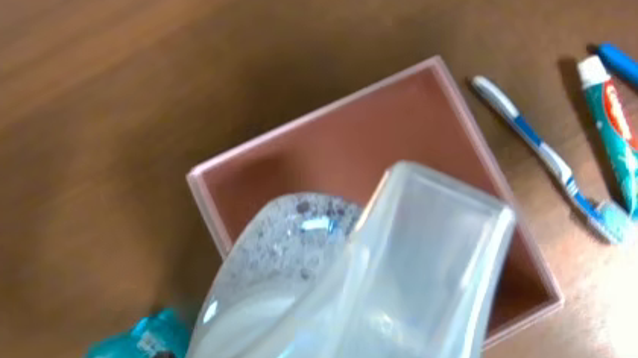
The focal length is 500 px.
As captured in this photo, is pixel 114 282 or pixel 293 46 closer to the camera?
pixel 114 282

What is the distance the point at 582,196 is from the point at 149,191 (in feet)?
1.231

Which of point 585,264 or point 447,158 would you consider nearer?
point 447,158

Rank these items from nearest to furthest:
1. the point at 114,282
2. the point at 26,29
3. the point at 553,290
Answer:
the point at 553,290
the point at 114,282
the point at 26,29

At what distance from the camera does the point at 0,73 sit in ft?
1.416

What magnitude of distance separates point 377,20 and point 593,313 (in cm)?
31.6

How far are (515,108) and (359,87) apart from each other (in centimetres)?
13.7

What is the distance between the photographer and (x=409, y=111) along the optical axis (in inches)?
14.15

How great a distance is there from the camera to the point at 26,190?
417 millimetres

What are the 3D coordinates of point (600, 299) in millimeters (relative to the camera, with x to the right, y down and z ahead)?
(241, 104, 425)

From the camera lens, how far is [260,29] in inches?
17.58

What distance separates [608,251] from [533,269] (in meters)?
0.136

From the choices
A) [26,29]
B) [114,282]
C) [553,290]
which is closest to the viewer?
[553,290]

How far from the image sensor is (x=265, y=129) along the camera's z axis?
0.434m

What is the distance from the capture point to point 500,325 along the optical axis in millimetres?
335

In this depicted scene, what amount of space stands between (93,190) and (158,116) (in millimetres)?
86

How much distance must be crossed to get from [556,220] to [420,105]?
0.177 metres

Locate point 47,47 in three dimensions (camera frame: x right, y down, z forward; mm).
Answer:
(-244, -118, 437)

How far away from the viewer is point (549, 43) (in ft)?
1.497

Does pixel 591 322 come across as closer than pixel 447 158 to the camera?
No

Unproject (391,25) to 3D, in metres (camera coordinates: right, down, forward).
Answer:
(0.064, -0.138, 0.452)

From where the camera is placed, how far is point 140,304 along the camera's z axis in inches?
16.04

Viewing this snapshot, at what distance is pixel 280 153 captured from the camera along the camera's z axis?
1.155ft
